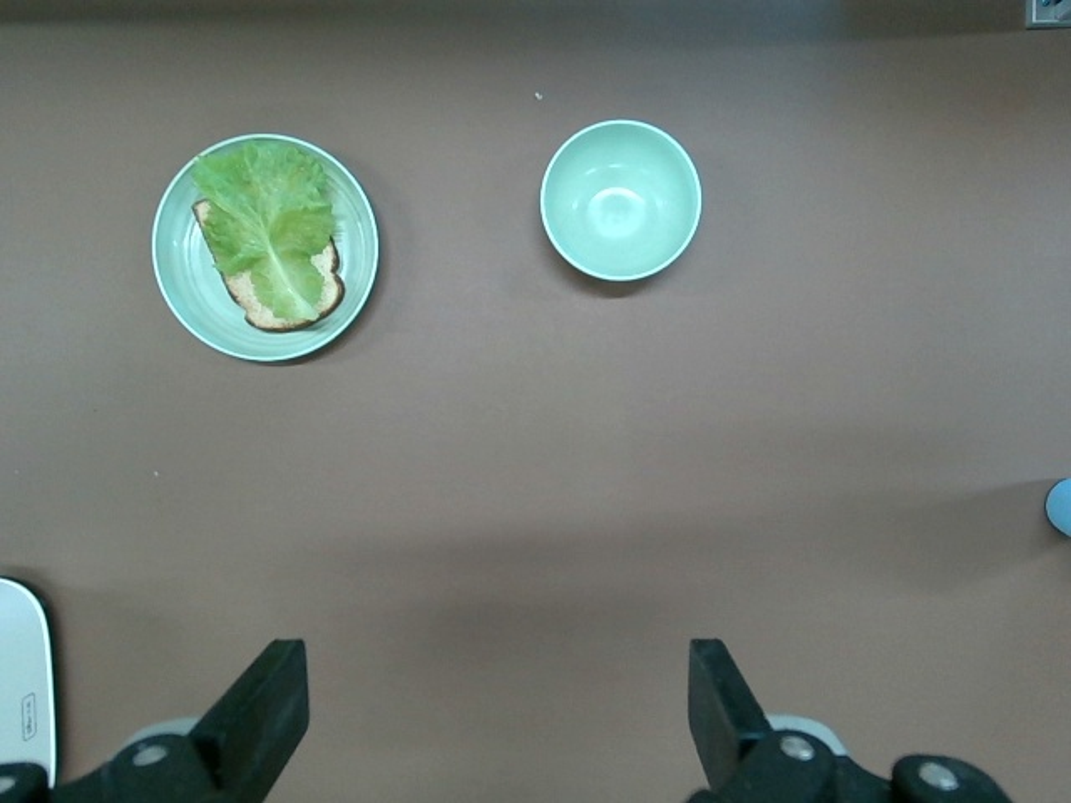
The width of the pale green bowl at (620,196) is 13.5 centimetres.
The z-distance from the camera to the green plate at (198,300) is 58.0 centimetres.
